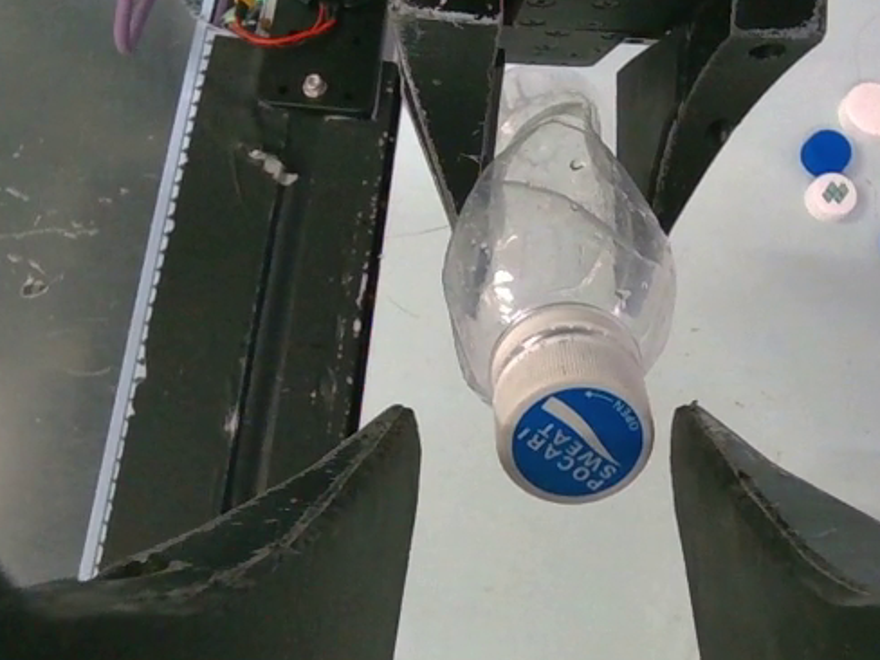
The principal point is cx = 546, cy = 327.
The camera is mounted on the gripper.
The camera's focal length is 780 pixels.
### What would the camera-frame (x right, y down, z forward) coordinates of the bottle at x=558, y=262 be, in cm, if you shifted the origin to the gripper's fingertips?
(0.3, -3.2, 2.4)

